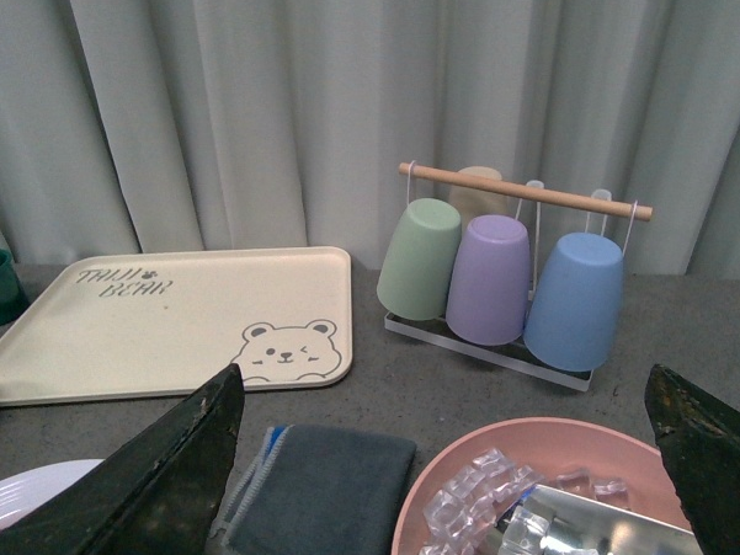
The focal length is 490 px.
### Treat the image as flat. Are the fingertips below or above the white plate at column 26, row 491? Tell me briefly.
The fingertips appear above the white plate at column 26, row 491 in the image.

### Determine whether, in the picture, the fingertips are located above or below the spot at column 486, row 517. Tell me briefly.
The fingertips appear above the spot at column 486, row 517 in the picture.

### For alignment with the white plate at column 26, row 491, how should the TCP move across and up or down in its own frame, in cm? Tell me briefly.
Approximately 28.0 cm to the left and 25.4 cm down.

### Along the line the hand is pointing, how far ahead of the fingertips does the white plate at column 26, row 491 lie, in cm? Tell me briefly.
The white plate at column 26, row 491 is 15.1 cm ahead.

